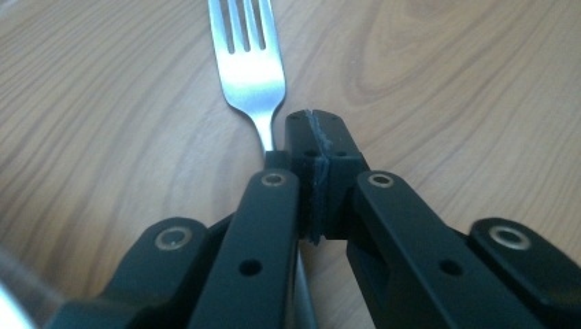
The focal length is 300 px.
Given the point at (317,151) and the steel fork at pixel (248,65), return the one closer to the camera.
the point at (317,151)
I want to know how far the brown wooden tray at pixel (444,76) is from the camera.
12.4 centimetres
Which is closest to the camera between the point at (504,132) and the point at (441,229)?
the point at (441,229)
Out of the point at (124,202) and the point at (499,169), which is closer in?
the point at (124,202)
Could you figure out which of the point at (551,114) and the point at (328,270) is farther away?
the point at (551,114)
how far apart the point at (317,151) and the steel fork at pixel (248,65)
4.9 centimetres
